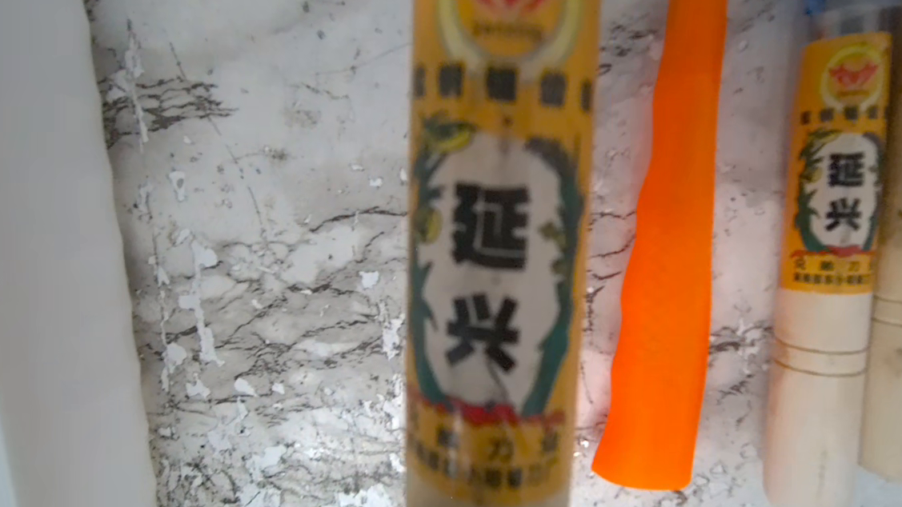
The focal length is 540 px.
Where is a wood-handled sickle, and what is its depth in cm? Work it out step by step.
Location: (495, 216)
Opposite edges: (408, 276), (584, 281)
Apparent size = √((584 - 408)² + (281 - 276)²) = 176 px
Actual size ≈ 2.0 cm
Distance = focal length · actual size / apparent size = 540 · 2.0 / 176 = 6.1 cm
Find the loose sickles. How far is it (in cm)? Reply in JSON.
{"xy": [835, 264], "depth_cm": 14.5}
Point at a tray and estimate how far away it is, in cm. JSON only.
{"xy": [29, 297], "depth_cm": 14.4}
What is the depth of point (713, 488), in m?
0.186
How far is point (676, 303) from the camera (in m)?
0.158
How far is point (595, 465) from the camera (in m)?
0.177
